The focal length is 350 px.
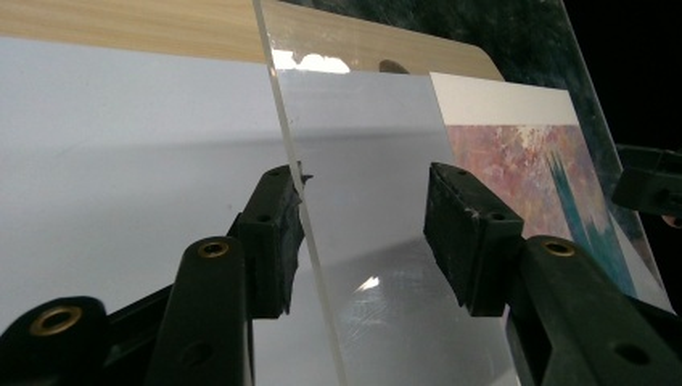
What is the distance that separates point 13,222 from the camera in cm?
14.3

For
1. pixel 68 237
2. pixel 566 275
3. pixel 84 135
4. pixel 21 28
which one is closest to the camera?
pixel 566 275

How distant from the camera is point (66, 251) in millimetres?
147

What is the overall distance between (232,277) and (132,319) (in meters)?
0.02

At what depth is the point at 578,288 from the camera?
60 millimetres

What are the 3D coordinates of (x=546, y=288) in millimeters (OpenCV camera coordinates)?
(36, 17, 61)

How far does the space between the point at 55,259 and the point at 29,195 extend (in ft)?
0.10

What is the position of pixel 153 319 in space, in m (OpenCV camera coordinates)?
(-0.035, 0.023, 0.064)

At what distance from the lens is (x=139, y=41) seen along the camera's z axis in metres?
0.24

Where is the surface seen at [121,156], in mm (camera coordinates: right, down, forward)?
(-112, -19, 176)

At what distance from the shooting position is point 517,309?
71 mm

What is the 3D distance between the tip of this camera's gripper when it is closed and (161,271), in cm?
11.2

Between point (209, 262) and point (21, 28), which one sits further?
point (21, 28)

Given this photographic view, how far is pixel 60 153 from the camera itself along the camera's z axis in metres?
0.16

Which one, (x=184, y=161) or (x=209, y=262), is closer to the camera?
(x=209, y=262)

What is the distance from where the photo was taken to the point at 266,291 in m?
0.08

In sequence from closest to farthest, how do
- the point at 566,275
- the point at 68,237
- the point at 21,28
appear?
the point at 566,275, the point at 68,237, the point at 21,28

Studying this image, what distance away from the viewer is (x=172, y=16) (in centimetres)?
26.1

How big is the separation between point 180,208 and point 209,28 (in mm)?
170

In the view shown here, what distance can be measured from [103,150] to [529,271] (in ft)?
0.63

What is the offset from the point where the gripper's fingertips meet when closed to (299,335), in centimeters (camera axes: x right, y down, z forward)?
(-3.1, 7.2, 6.9)

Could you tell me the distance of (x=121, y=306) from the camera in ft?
0.49

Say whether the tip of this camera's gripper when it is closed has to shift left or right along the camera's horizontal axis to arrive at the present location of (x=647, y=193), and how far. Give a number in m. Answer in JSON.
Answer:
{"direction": "right", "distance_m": 0.154}

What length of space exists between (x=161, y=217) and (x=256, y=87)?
11.5cm

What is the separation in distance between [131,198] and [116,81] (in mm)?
73

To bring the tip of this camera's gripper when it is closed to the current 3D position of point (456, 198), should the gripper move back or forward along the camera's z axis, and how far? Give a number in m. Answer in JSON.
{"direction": "back", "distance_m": 0.029}

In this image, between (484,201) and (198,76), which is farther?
(198,76)
